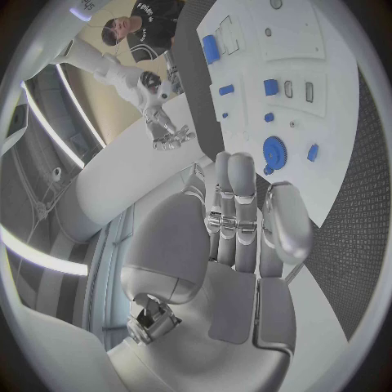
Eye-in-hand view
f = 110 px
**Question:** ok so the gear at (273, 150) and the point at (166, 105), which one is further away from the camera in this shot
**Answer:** The point at (166, 105)

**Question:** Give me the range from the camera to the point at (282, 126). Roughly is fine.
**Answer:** Roughly 16 cm

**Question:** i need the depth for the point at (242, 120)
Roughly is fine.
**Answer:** Roughly 25 cm

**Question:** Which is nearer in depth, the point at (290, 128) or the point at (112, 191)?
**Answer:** The point at (290, 128)

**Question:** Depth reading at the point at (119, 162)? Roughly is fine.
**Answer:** Roughly 102 cm

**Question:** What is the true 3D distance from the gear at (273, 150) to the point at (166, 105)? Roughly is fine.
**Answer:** Roughly 128 cm

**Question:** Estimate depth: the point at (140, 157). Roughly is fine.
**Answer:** Roughly 115 cm

